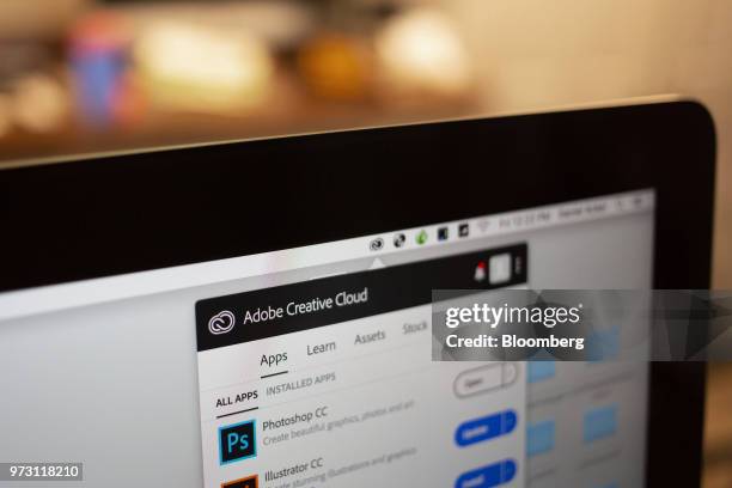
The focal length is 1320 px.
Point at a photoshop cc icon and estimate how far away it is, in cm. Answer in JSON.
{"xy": [237, 441], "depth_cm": 29.8}
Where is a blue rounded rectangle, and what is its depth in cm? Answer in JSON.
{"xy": [486, 428], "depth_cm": 33.3}
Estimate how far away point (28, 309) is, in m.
0.273
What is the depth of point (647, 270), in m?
0.355
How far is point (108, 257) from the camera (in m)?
0.279
